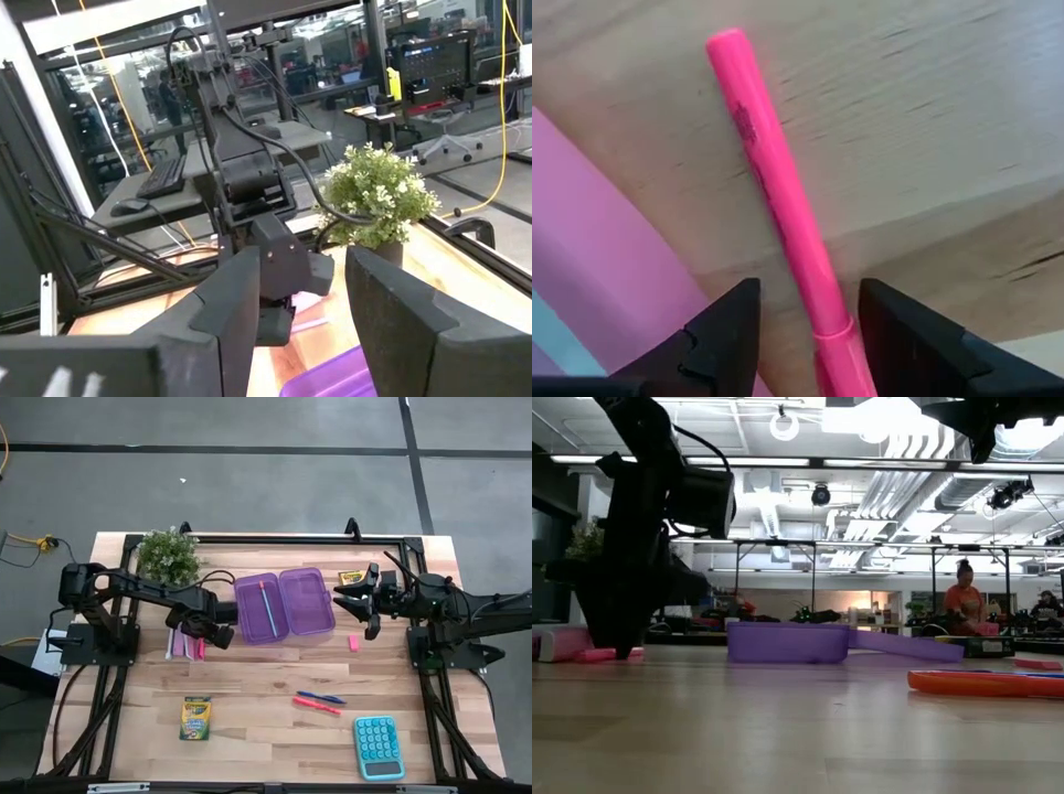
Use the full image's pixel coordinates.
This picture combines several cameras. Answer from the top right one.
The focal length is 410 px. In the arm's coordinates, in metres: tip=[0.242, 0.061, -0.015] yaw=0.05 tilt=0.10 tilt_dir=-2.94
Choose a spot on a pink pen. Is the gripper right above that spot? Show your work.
Pink pen: at (785, 206)
Going straight down, the gripper lands at: (817, 298)
Gap right in the picture: about -0.009 m
Gap up in the picture: about 0.025 m
Picture right, in the arm's axes = (cos(yaw), sin(yaw)) = (cos(0.05), sin(0.05)) = (0.999, 0.050)
Picture up, in the arm's axes = (-sin(yaw), cos(yaw)) = (-0.050, 0.999)
Move = gap right * picture right + gap up * picture up = -0.009 * (0.999, 0.050) + 0.025 * (-0.050, 0.999) = (-0.010, 0.025) m
Target = tip + move = (0.242, 0.061) + (-0.010, 0.025) = (0.232, 0.086) m
Length of the move = sqrt((-0.010)^2 + 0.025^2) = 0.027 m
Lined up (within 0.02 m)? 0.027 >= 0.02, so no
